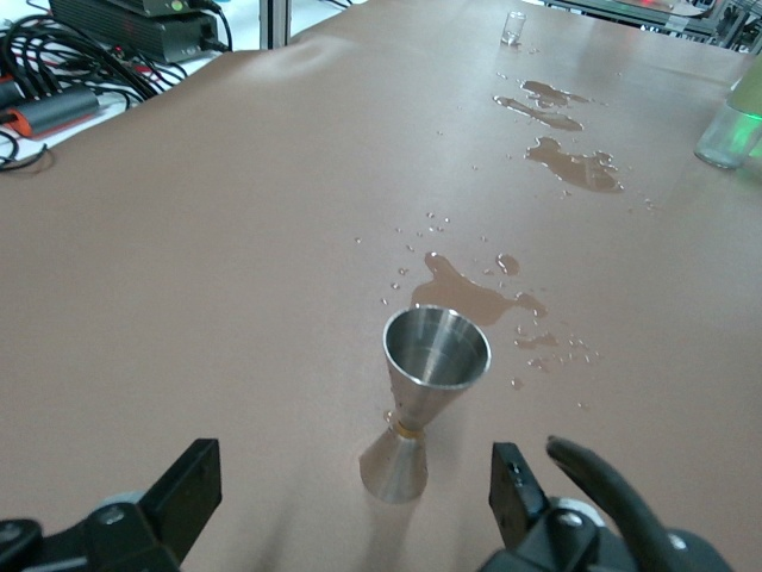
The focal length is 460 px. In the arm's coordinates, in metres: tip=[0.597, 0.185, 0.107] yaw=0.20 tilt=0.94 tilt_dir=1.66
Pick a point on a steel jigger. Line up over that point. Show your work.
Steel jigger: at (423, 412)
Spot straight below the gripper: (337, 571)
Gap right in the picture ≈ 0.032 m
Gap up in the picture ≈ 0.038 m
Picture right, in the arm's axes = (cos(yaw), sin(yaw)) = (cos(0.20), sin(0.20)) = (0.980, 0.199)
Picture up, in the arm's axes = (-sin(yaw), cos(yaw)) = (-0.199, 0.980)
Move = gap right × picture right + gap up × picture up = 0.032 × (0.980, 0.199) + 0.038 × (-0.199, 0.980) = (0.024, 0.044) m
Target = tip + move = (0.597, 0.185) + (0.024, 0.044) = (0.621, 0.229) m
Distance to move = √(0.024² + 0.044²) = 0.050 m
Lined up to begin with (within 0.02 m)? 0.050 ≥ 0.02, so no
